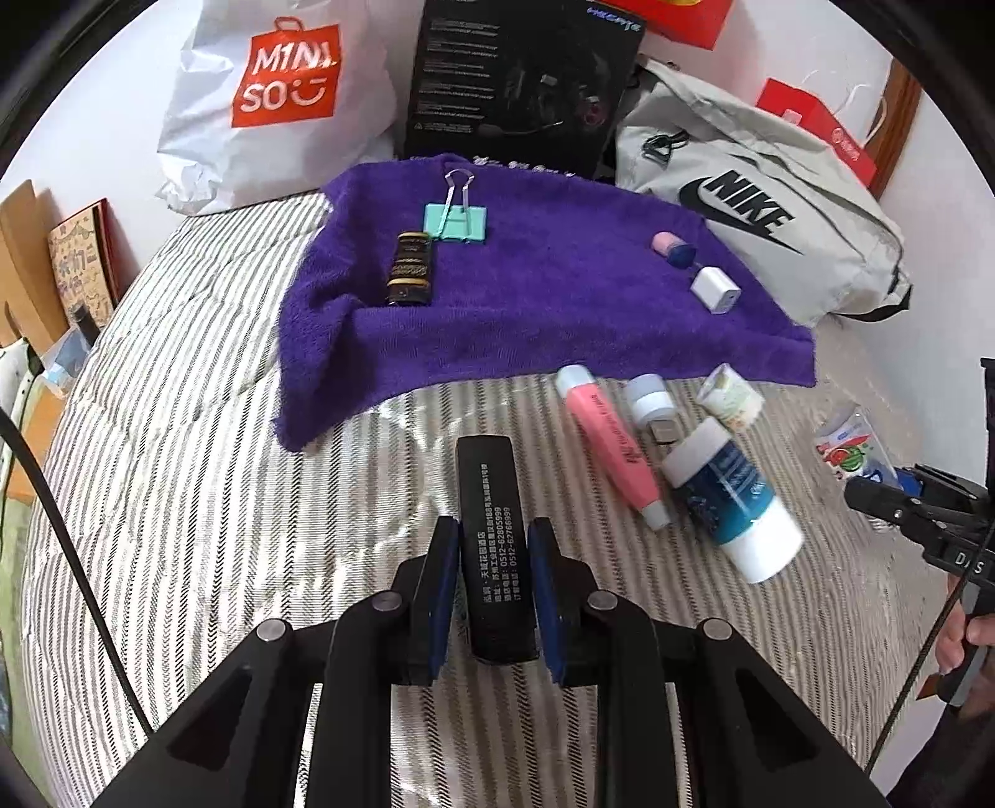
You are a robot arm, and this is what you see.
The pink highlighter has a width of two centimetres.
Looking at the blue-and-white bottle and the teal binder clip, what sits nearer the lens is the blue-and-white bottle.
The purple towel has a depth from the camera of twenty-two centimetres.
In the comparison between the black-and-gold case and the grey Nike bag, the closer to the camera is the black-and-gold case.
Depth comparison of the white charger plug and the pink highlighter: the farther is the white charger plug.
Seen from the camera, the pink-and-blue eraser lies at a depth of twenty-seven centimetres.
